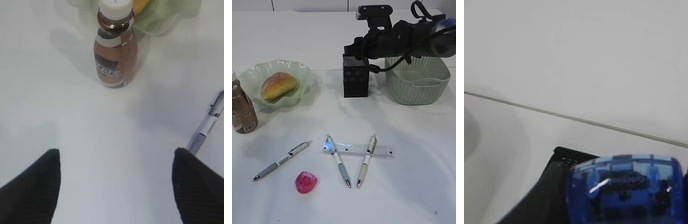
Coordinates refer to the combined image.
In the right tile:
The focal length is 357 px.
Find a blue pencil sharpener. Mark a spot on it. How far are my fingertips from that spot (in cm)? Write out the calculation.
Where the fingertips would meet: pixel (623, 173), depth ≈ 12.1 cm
Blue pencil sharpener: pixel (626, 211), depth ≈ 10.5 cm
Ahead = object depth - fingertip depth = 10.5 - 12.1 = -1.6 cm
Right of the fingertips ≈ 0.1 cm
Down from the fingertips ≈ 0.8 cm
Straight-line distance = sqrt(ahead^2 + right^2 + down^2) = sqrt((-1.6)^2 + 0.1^2 + 0.8^2) = 1.8 cm
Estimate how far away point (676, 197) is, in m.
0.105
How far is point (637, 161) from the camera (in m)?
0.110
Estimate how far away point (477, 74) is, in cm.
36.0
